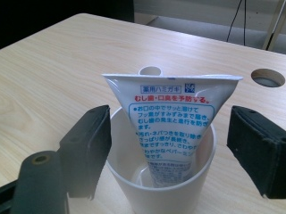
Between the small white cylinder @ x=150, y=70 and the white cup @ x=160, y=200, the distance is 25.5 cm.
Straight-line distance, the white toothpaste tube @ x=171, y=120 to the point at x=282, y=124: 21.6 cm.
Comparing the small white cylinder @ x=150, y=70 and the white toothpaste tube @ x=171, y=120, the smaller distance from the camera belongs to the white toothpaste tube.
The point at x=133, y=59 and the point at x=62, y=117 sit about 17.4 cm from each other.
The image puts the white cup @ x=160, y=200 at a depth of 11.8 cm.
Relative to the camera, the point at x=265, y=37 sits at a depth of 125.7 cm.
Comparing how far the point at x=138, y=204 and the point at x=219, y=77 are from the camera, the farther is the point at x=138, y=204.
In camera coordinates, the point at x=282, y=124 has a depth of 23.7 cm.
